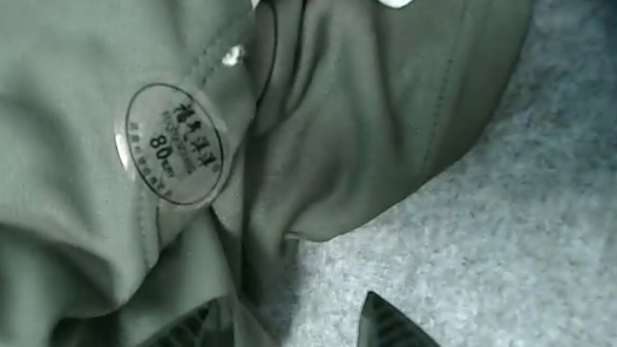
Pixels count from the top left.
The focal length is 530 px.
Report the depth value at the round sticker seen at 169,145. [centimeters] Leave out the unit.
12.7

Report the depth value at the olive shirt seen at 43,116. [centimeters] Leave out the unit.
12.2

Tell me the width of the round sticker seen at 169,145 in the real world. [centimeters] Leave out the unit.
2.1

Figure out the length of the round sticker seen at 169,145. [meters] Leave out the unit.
0.034

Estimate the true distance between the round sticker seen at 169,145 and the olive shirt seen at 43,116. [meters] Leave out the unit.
0.029

